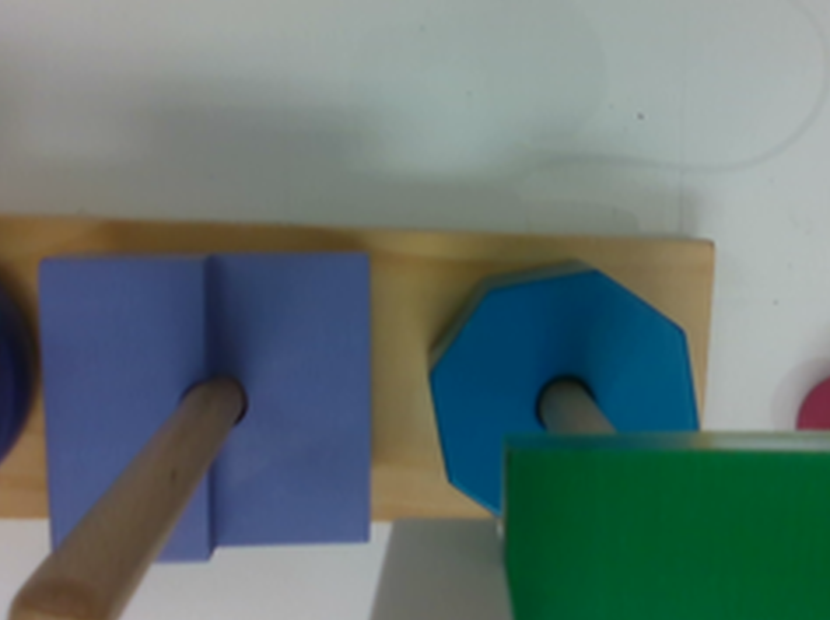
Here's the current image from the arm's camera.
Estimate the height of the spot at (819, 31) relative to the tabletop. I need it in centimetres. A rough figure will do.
It's 0 cm up.
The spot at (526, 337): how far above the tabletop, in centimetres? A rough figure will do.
It's 5 cm up.
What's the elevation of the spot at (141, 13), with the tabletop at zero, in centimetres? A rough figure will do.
Its height is 0 cm.
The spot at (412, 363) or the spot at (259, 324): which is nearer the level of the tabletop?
The spot at (412, 363) is lower.
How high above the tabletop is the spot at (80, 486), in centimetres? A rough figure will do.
It's 5 cm up.
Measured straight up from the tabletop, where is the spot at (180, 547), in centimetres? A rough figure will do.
Its height is 6 cm.
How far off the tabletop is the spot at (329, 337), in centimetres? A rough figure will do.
It's 5 cm up.
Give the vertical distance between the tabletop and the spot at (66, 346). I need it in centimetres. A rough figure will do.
It's 6 cm up.
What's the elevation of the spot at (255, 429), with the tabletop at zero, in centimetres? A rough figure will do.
Its height is 5 cm.
